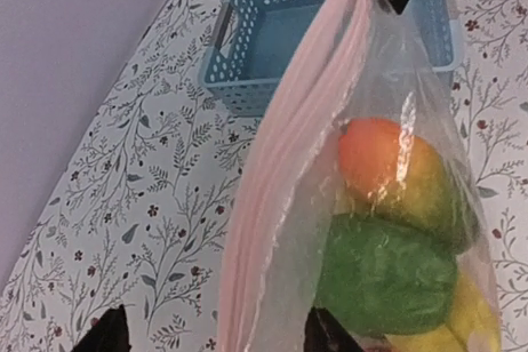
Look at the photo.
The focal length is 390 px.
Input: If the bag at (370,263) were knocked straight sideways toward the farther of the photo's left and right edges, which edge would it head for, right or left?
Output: Left.
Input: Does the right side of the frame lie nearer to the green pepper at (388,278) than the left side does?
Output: Yes.
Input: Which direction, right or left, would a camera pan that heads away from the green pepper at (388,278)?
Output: Left.
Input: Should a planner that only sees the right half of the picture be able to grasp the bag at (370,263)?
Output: Yes.
